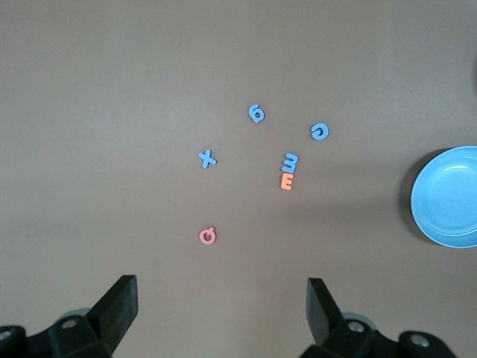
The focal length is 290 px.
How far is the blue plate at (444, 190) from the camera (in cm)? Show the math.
Actual span ≈ 18.0 cm
Opposite edges: (443, 153), (443, 245)
Span in the image = 245 - 153 = 92 px
Distance from the camera = focal length * actual span / span in the image = 290 * 18.0 / 92 = 56.7 cm
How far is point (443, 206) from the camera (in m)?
0.568
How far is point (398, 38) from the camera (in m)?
0.537
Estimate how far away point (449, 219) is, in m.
0.570
